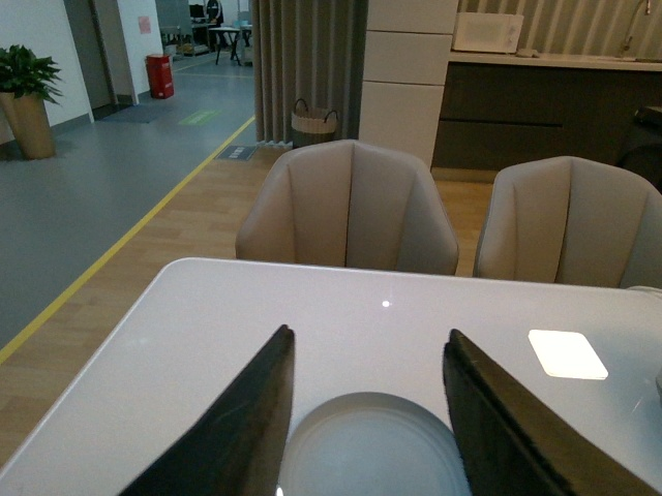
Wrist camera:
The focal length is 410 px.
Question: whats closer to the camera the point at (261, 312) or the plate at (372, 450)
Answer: The plate at (372, 450)

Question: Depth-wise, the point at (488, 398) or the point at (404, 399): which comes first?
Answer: The point at (488, 398)

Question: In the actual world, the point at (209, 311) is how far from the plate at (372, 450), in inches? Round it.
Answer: 14 inches

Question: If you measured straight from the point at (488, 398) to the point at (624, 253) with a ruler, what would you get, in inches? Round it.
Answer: 38 inches

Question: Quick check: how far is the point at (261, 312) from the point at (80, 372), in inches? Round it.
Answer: 10 inches

